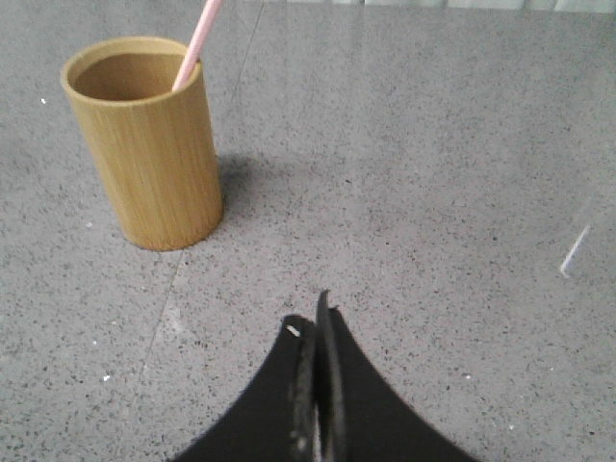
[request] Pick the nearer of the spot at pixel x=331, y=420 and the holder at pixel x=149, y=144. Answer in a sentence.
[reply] It looks like the spot at pixel x=331, y=420 is nearer.
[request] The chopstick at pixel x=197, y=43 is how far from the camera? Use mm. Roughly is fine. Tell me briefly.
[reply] Close to 290 millimetres.
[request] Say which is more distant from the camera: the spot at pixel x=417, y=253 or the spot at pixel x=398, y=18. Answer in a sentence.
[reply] The farther one is the spot at pixel x=398, y=18.
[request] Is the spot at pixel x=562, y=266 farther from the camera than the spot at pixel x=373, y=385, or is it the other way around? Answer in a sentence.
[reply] I'd go with the spot at pixel x=562, y=266.
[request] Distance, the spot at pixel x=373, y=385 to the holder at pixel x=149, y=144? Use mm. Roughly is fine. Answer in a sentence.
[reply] That's roughly 244 millimetres.
